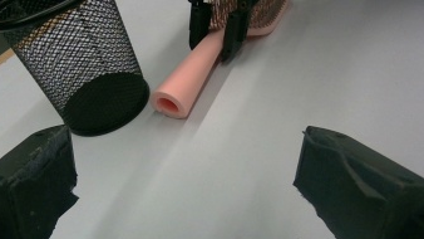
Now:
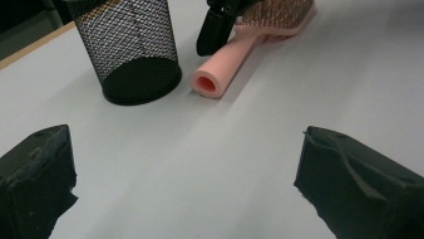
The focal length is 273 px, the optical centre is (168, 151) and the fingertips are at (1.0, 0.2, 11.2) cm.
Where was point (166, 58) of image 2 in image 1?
[129, 73]
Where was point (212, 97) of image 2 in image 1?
[178, 117]
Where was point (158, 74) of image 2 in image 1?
[122, 94]
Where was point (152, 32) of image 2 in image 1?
[108, 44]
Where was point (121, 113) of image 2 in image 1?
[86, 145]
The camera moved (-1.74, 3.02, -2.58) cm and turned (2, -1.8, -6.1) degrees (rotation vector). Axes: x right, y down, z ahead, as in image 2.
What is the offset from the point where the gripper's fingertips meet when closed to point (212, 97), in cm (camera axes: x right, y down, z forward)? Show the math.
Match in image 1: (178, 117)
Lens distortion: small
With the camera's turn undone = (178, 117) rotated by (-2, 1.8, 6.1) degrees = (190, 128)
Disparity in y = 128 - 97 = 31 px
Pixels from centre = 128 - 151 = -23 px
Depth = (focal length * move down - pixels from centre * move ahead) / disparity = (273 * 3.02 - (-23) * (-2.58)) / 31 = (824.46 - 59.34) / 31 = 765.12 / 31 = 24.7 cm
Right of the camera = (x - centre x) * depth / focal length = (212 - 168) * 24.7 / 273 = 4.0 cm
Down from the camera = (y - centre y) * depth / focal length = (97 - 151) * 24.7 / 273 = -4.9 cm
Offset = (right, down, depth) - fingertips = (4.0, -4.9, 24.7) - (1.0, 0.2, 11.2) = (3.0, -5.1, 13.5) cm
Is that point where the fingertips would close? no
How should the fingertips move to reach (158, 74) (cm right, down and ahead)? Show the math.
Match in image 1: (122, 94)
Lens distortion: small
With the camera's turn undone = (122, 94) rotated by (-2, 1.8, 6.1) degrees = (137, 100)
Disparity in y = 100 - 74 = 26 px
Pixels from centre = 100 - 151 = -51 px
Depth = (focal length * move down - pixels from centre * move ahead) / disparity = (273 * 3.02 - (-51) * (-2.58)) / 26 = (824.46 - 131.58) / 26 = 692.88 / 26 = 26.6 cm
Right of the camera = (x - centre x) * depth / focal length = (158 - 168) * 26.6 / 273 = -1.0 cm
Down from the camera = (y - centre y) * depth / focal length = (74 - 151) * 26.6 / 273 = -7.5 cm
Offset = (right, down, depth) - fingertips = (-1.0, -7.5, 26.6) - (1.0, 0.2, 11.2) = (-2.0, -7.7, 15.4) cm
Is that point where the fingertips would close? no
